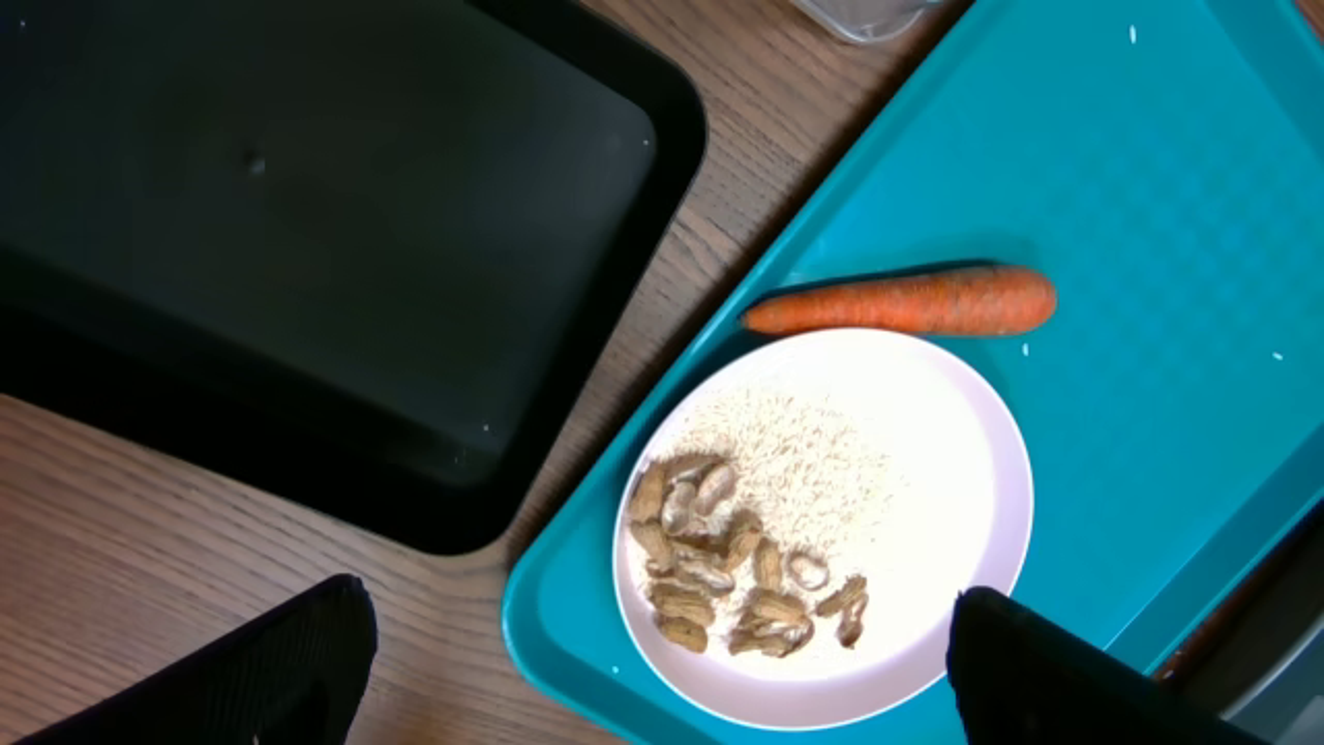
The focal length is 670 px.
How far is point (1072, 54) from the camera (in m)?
0.27
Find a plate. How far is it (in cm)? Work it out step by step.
Location: (963, 516)
Edge pixels: (686, 697), (953, 357)
Span in pixels = √((953 − 686)² + (697 − 357)²) = 432 px
True span ≈ 18.8 cm
Distance = focal length × true span / span in pixels = 670 × 18.8 / 432 = 29.2 cm
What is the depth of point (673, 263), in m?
0.27
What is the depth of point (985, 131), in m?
0.27
